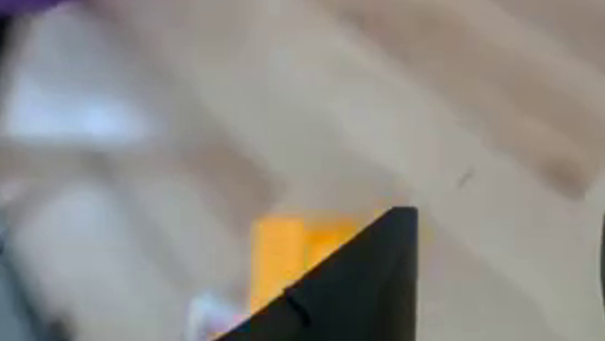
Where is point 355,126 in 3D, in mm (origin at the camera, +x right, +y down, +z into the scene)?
(26, -21, 339)

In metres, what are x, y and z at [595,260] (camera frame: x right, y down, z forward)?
(0.103, 0.033, 0.241)

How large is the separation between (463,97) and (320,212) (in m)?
0.10

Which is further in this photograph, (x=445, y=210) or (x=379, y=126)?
(x=379, y=126)

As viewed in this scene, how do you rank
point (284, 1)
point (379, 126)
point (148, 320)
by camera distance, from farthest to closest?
1. point (148, 320)
2. point (284, 1)
3. point (379, 126)

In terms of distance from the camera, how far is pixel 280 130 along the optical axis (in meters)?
0.38

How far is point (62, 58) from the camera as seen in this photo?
1.957ft

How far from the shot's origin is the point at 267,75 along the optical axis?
1.293 feet

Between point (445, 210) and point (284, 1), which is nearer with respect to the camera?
point (445, 210)

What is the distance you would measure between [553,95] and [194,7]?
264mm

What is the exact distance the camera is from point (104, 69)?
1.773 feet

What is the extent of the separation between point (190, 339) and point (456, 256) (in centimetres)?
20.1

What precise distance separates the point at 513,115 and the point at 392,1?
88 millimetres

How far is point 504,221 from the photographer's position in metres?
0.27

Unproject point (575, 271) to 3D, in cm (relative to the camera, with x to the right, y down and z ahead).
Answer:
(9.8, 3.7, 24.8)

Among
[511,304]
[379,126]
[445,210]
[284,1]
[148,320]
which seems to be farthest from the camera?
[148,320]

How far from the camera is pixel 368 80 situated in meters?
0.33

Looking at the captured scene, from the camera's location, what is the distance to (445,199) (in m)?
0.29

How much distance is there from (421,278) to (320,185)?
0.253 ft

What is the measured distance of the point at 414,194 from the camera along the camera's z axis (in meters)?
0.31

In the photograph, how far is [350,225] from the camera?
1.055 feet

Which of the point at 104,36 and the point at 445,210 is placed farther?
the point at 104,36

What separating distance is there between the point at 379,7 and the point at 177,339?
0.24 m
